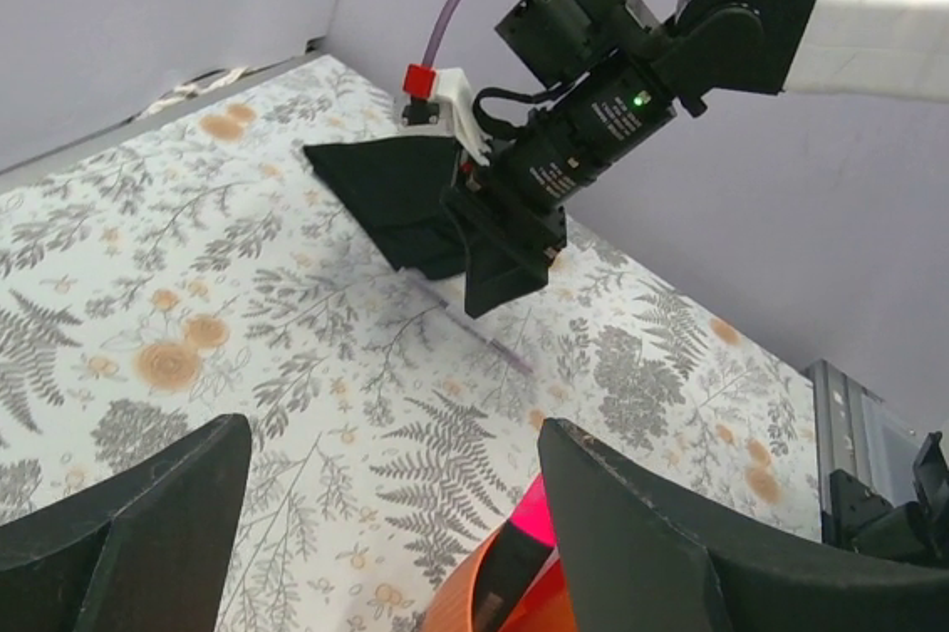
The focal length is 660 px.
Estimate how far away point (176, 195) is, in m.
0.537
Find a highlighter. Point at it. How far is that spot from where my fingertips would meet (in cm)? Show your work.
Where the fingertips would meet: pixel (393, 431), depth ≈ 14.9 cm
Highlighter: pixel (522, 547), depth ≈ 32.4 cm
Ahead = object depth - fingertip depth = 32.4 - 14.9 = 17.5 cm
Right of the fingertips ≈ 6.2 cm
Down from the fingertips ≈ 7.9 cm
Total distance = √(ahead² + right² + down²) = √(17.5² + 6.2² + 7.9²) = 20.2 cm
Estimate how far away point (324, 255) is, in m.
0.563
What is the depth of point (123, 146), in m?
0.550
